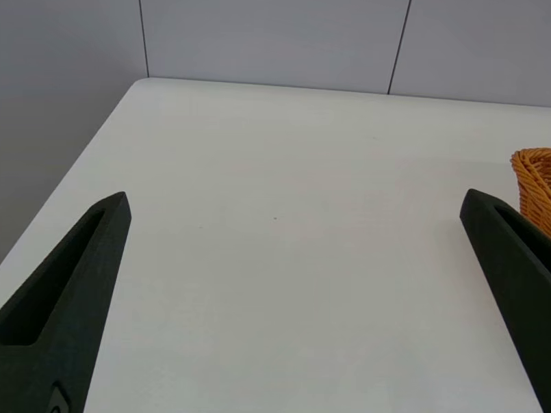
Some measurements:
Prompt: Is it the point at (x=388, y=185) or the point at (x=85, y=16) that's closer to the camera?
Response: The point at (x=388, y=185).

